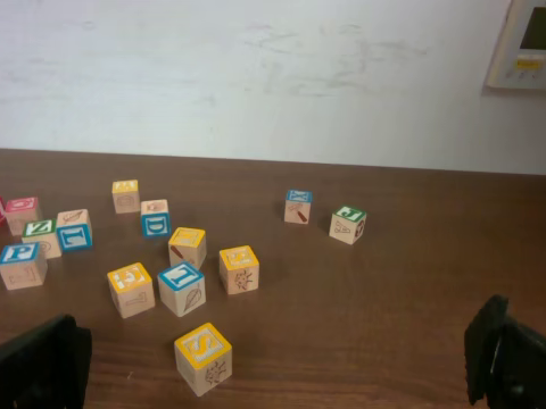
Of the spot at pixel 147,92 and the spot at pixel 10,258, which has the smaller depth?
The spot at pixel 10,258
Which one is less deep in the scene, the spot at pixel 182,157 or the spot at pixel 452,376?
The spot at pixel 452,376
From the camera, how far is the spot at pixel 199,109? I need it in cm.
59.3 centimetres
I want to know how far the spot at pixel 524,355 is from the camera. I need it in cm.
7.2 centimetres
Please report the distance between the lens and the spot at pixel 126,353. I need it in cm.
28.6 centimetres
